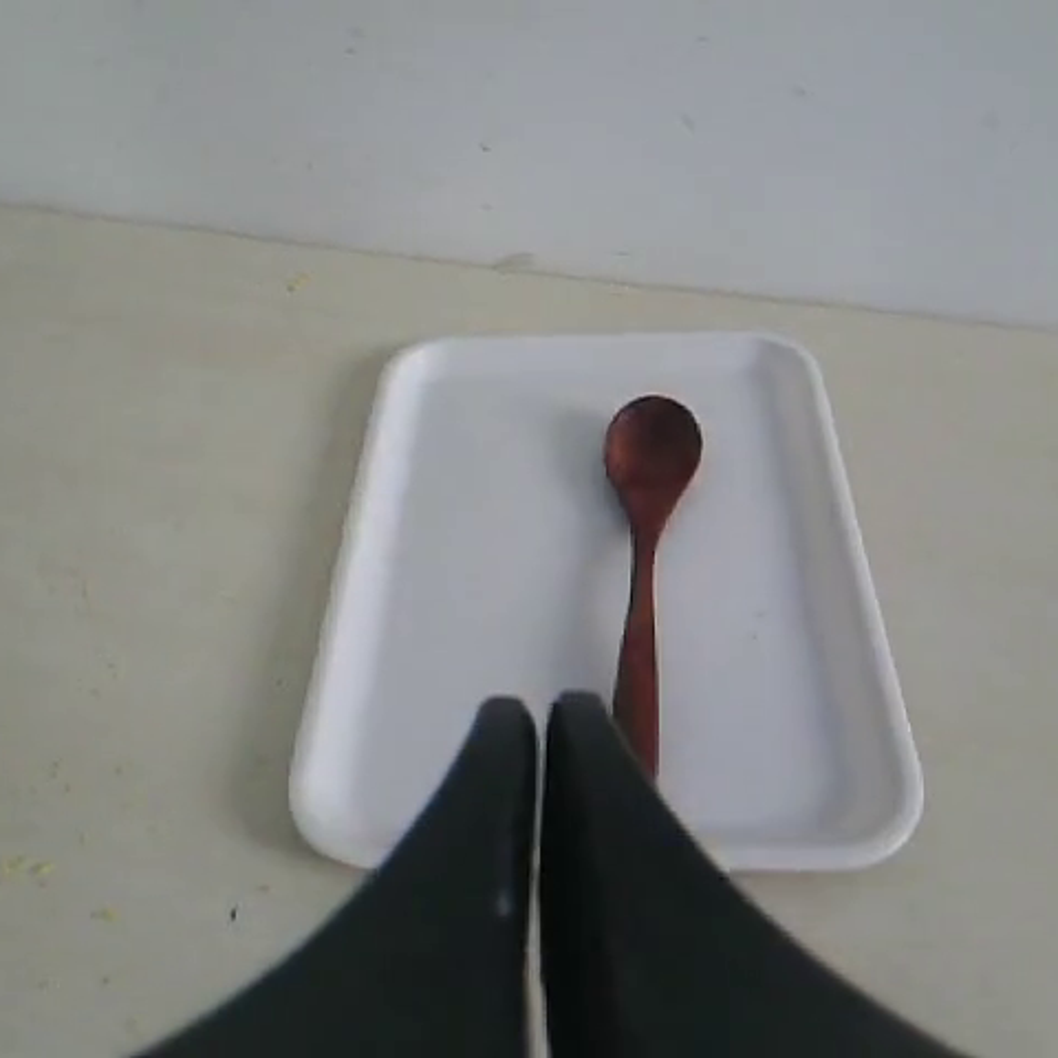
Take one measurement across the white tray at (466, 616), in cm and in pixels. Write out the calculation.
Real size ≈ 20.1 cm
Edge pixels: (329, 601), (876, 601)
Apparent size = 876 - 329 = 547 px
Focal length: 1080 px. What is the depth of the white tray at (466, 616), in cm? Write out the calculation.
Distance = focal length · real size / apparent size = 1080 · 20.1 / 547 = 39.7 cm
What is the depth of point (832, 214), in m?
0.50
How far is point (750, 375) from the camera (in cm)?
50.5
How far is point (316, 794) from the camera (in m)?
0.35
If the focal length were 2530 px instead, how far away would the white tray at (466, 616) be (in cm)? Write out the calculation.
Distance = focal length · real size / apparent size = 2530 · 20.1 / 547 = 93.0 cm
